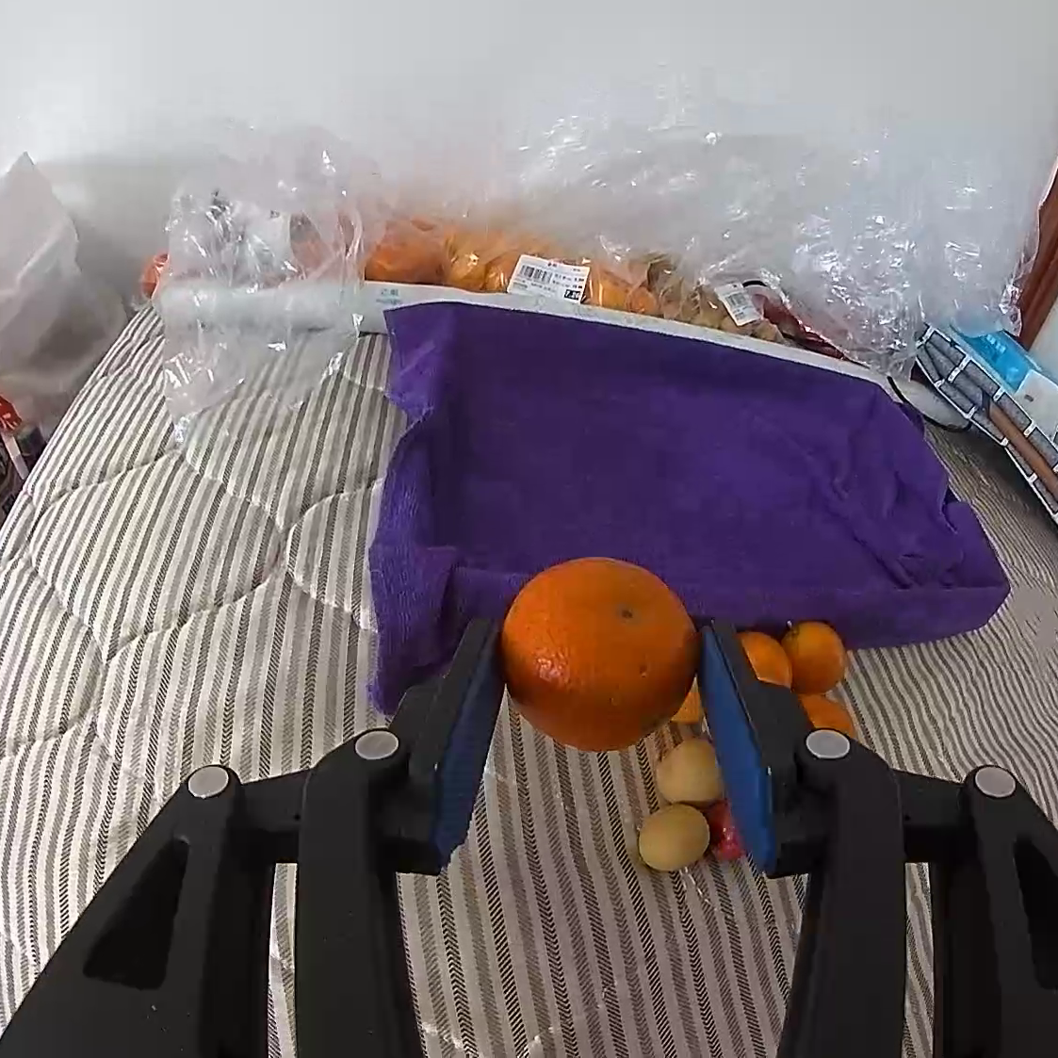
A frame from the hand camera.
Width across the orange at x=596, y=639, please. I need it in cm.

4.0 cm

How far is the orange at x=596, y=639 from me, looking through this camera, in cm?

10.8 cm

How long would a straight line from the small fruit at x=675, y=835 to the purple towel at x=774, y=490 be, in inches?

8.6 in

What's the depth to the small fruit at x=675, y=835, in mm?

170 mm

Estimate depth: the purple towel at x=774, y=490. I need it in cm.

33.9 cm

